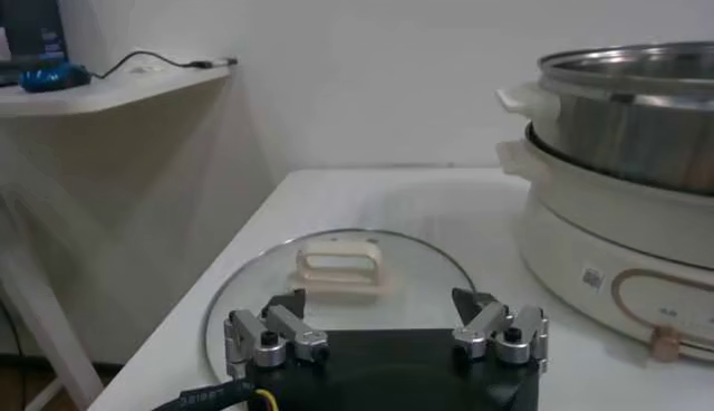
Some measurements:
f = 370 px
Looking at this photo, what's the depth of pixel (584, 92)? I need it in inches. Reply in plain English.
The depth at pixel (584, 92) is 11.0 inches.

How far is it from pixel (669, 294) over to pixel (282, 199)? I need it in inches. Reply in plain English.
Taking depth into account, pixel (669, 294) and pixel (282, 199) are 20.3 inches apart.

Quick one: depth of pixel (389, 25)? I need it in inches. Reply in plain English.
Relative to the camera, pixel (389, 25) sits at a depth of 24.2 inches.

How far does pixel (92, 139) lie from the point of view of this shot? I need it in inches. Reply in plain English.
The camera is separated from pixel (92, 139) by 30.3 inches.

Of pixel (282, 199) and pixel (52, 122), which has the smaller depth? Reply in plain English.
Checking pixel (282, 199) against pixel (52, 122), the one with less depth is pixel (282, 199).

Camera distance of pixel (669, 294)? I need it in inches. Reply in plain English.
The distance between the lens and pixel (669, 294) is 10.9 inches.

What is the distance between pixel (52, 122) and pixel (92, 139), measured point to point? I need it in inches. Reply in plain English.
As the crow flies, pixel (52, 122) to pixel (92, 139) is 3.3 inches.

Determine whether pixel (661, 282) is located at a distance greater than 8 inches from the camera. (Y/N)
Y

